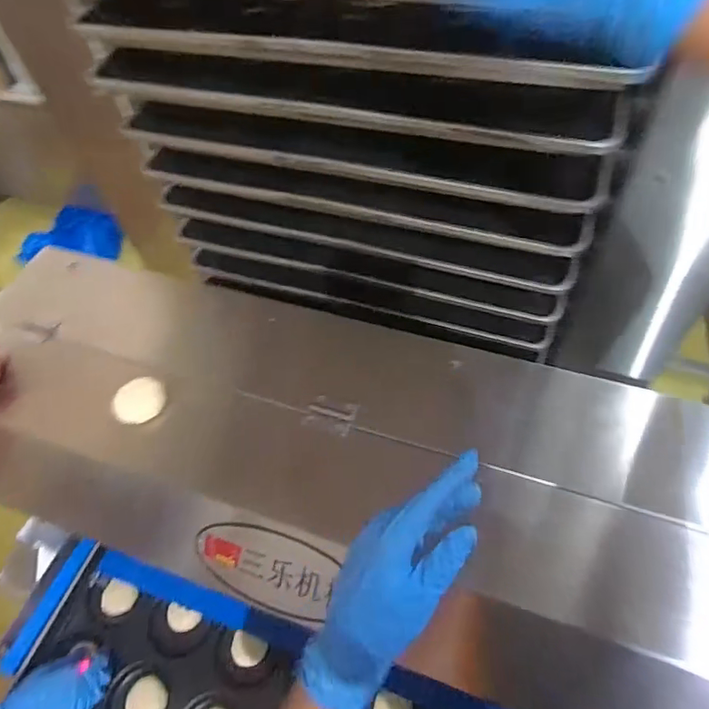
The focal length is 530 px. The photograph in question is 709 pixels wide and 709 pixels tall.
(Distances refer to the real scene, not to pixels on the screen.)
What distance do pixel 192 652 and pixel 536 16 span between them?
2.949 feet

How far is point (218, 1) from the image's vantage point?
623 millimetres

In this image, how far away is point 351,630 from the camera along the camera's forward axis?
373mm

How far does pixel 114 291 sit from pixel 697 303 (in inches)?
71.25

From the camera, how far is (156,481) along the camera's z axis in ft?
3.01

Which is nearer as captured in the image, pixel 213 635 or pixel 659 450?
pixel 659 450

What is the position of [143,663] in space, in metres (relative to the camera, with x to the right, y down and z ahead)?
(-0.310, 0.456, 0.807)

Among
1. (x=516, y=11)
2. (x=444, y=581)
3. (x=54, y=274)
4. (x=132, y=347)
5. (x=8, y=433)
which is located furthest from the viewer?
(x=132, y=347)

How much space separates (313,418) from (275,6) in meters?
0.48

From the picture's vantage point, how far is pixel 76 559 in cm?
87.3

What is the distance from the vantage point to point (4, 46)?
212.9 centimetres

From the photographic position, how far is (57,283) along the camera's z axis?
0.84 meters

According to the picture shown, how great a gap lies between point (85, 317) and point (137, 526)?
1.194ft

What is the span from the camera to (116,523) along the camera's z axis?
89.6 centimetres

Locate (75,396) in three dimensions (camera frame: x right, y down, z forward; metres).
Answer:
(-0.403, 0.059, 0.782)

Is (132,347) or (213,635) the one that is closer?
(213,635)

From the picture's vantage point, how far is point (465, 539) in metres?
0.37

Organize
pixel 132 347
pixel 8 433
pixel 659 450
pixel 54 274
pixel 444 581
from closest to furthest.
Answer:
pixel 444 581, pixel 659 450, pixel 8 433, pixel 54 274, pixel 132 347

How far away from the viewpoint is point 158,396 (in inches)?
24.81

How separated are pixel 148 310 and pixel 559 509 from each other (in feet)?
2.74

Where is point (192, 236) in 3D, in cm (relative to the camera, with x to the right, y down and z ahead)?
(-26.1, -19.2, 85.5)

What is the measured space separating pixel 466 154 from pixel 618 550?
59.2 centimetres

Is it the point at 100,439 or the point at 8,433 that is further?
the point at 100,439
